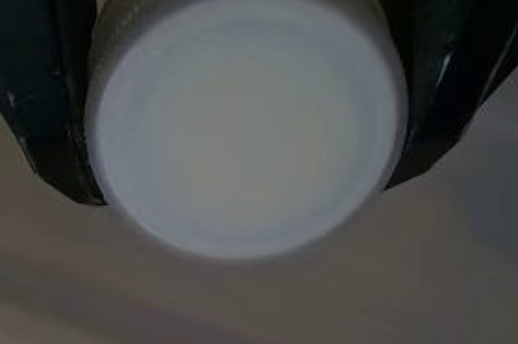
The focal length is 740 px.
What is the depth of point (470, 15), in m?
0.073
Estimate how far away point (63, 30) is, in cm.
7.5
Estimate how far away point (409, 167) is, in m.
0.090
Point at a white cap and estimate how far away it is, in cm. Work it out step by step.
Pixel: (241, 117)
Edge pixels: (89, 91), (404, 91)
Size in the image = 404 - 89 = 315 px
Physical size ≈ 3.3 cm
Distance = focal length × physical size / size in the image = 740 × 3.3 / 315 = 7.8 cm
